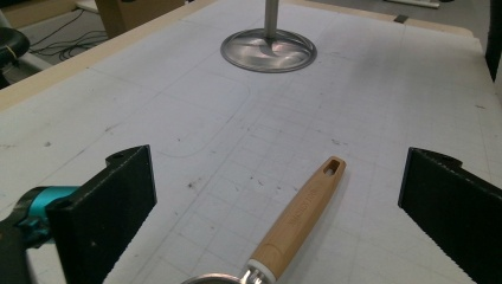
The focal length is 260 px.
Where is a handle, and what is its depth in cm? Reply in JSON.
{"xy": [277, 247], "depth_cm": 16.2}
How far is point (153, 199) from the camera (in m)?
0.091
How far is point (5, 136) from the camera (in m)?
0.254
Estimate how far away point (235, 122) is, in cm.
27.6
